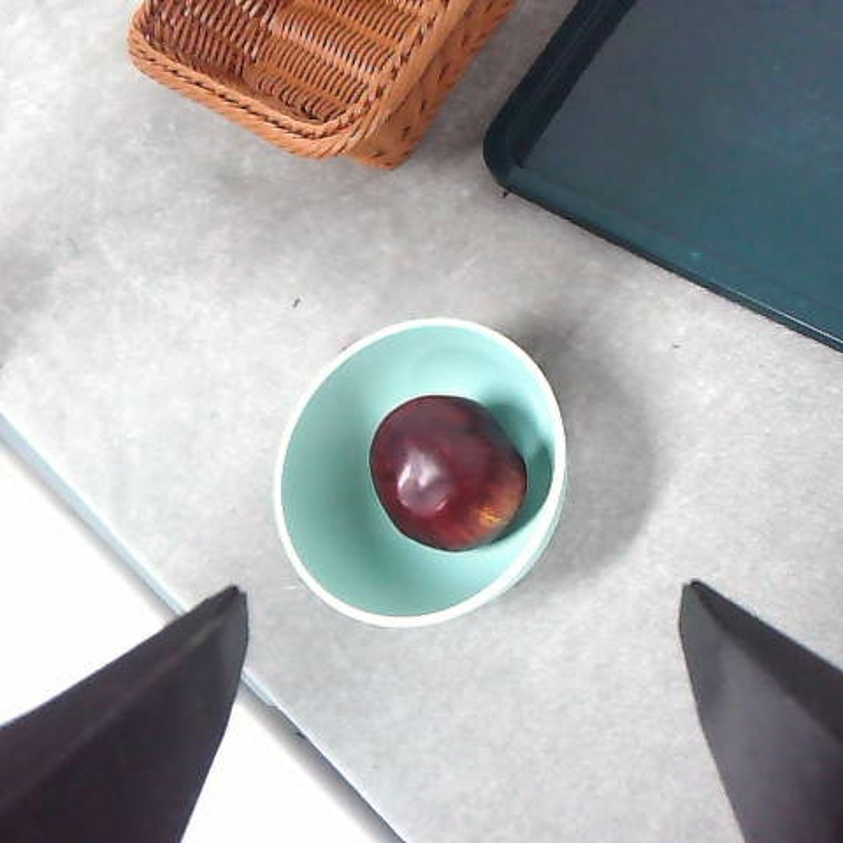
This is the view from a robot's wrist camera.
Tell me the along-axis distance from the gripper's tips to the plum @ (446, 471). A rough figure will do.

15 cm

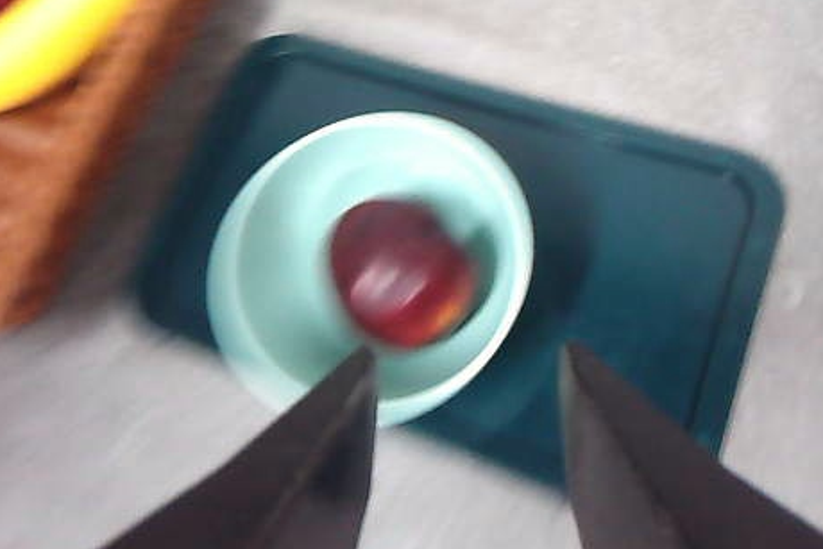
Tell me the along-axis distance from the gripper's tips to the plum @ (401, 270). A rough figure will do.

16 cm

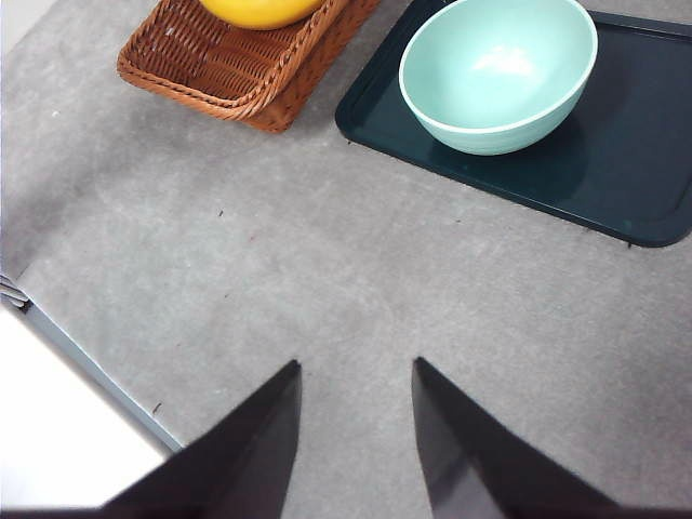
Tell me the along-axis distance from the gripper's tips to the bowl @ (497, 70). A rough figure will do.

28 cm

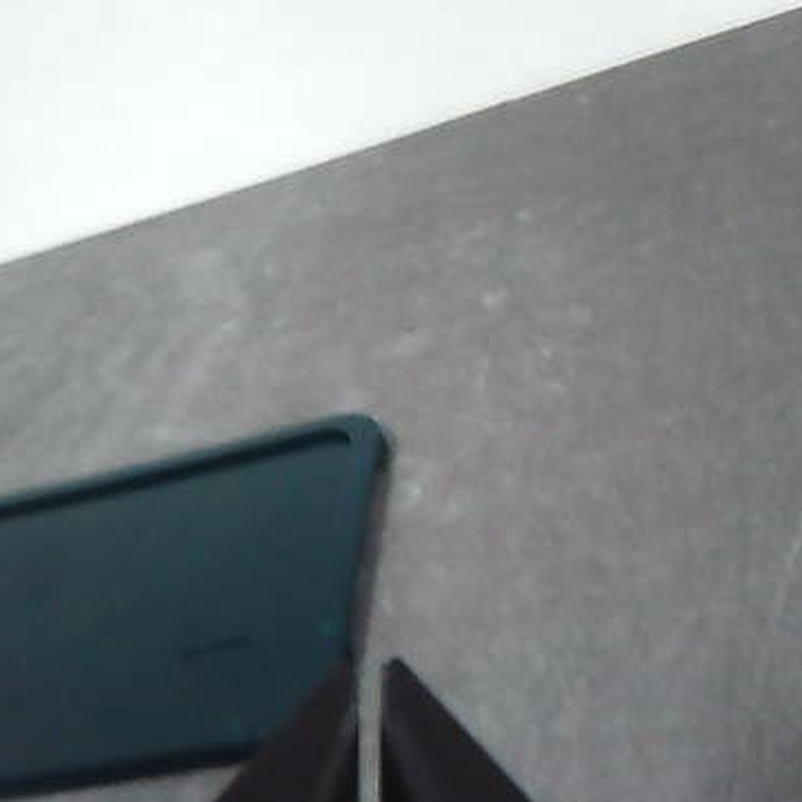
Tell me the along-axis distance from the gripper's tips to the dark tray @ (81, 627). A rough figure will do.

21 cm

